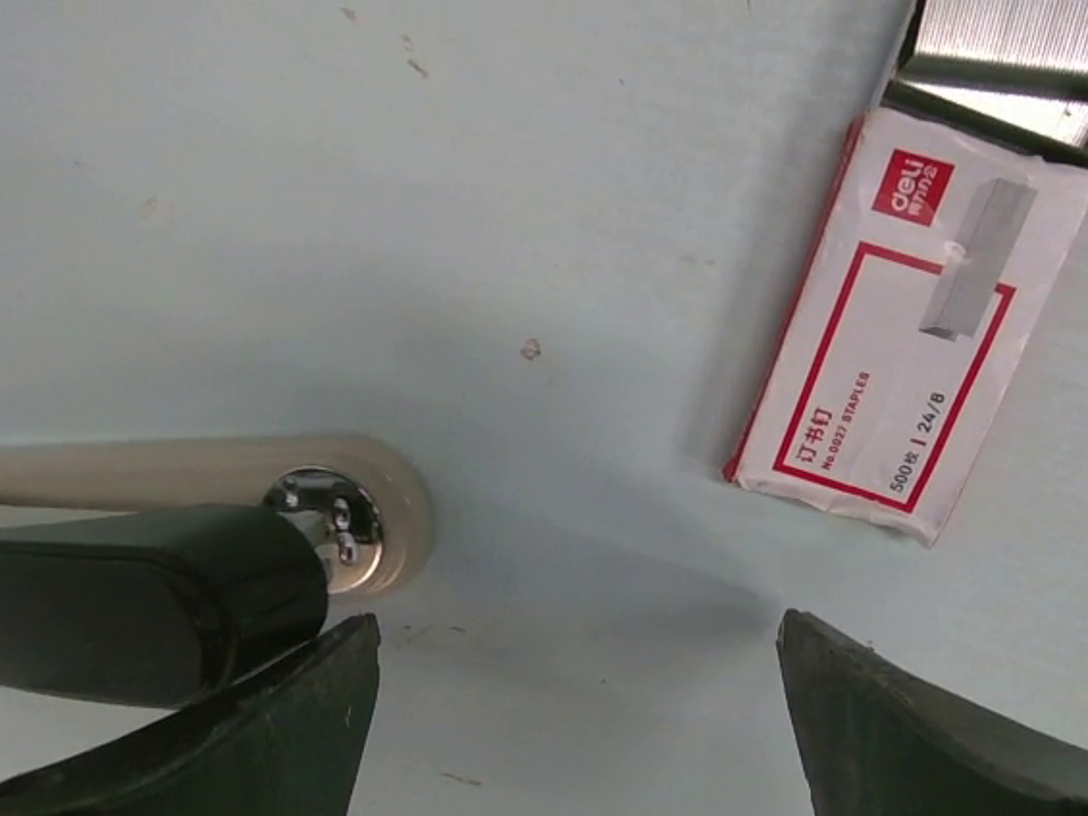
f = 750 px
1. How far is the red-and-white labelled box @ <950, 229> from where the picture was taken? (in centimeters) Round it. Spell it out.
Twelve centimetres.
2. Hey, how wide's the red-and-white labelled box @ <950, 229>? (in centimeters) Round it. Spell it out.
Four centimetres.
3. longest dimension the red-and-white labelled box @ <950, 229>
(in centimeters) Round it. Spell it out.
Six centimetres.
